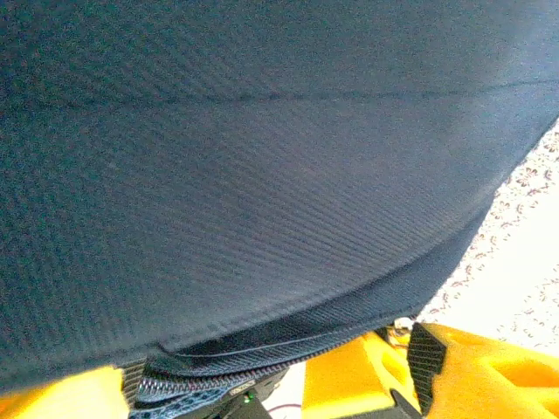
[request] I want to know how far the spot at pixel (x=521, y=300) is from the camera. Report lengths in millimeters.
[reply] About 499 mm
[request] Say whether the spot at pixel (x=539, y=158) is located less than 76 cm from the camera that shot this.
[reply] Yes
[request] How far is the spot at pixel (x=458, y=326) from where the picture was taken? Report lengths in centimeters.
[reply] About 54.6 cm
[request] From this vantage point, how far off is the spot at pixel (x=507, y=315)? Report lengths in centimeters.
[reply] About 50.8 cm
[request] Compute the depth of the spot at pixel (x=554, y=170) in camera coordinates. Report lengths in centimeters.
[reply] About 48.4 cm
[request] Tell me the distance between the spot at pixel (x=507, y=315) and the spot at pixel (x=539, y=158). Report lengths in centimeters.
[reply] About 23.6 cm
